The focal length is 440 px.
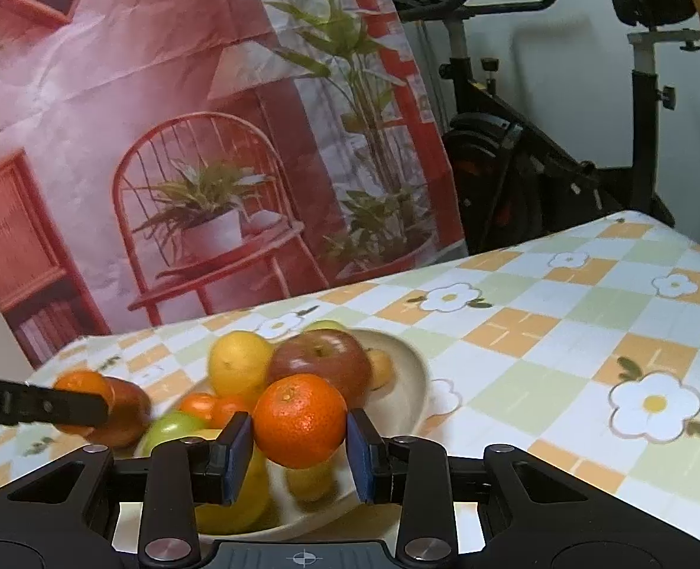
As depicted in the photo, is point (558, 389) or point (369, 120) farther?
point (369, 120)

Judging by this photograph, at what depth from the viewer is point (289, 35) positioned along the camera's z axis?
0.981 m

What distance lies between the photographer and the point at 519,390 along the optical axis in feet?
0.803

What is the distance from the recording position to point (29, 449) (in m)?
0.345

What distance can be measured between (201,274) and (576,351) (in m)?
0.870

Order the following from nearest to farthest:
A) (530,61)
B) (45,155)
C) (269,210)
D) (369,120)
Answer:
(45,155)
(269,210)
(369,120)
(530,61)

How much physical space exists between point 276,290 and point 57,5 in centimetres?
89.8

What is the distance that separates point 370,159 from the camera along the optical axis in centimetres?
115.1

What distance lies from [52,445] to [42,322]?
58.3 centimetres

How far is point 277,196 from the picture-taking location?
1.039 meters

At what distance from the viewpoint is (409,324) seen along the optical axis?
0.368 metres

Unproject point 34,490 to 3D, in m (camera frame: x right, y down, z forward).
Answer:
(-0.059, 0.038, 0.061)

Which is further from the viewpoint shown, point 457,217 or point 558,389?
point 457,217

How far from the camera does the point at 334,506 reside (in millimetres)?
174

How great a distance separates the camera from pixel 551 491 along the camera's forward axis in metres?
0.072

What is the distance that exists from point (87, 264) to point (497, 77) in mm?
1401

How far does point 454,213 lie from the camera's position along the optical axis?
4.328ft

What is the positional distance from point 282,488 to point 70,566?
0.642 ft

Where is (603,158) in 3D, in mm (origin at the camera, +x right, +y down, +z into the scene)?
(791, -398, 1163)

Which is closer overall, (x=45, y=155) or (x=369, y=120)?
(x=45, y=155)

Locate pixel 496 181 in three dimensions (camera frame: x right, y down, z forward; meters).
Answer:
(0.435, -0.306, 1.233)

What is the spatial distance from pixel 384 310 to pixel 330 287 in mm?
739

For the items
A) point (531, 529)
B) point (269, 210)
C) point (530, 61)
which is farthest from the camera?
point (530, 61)
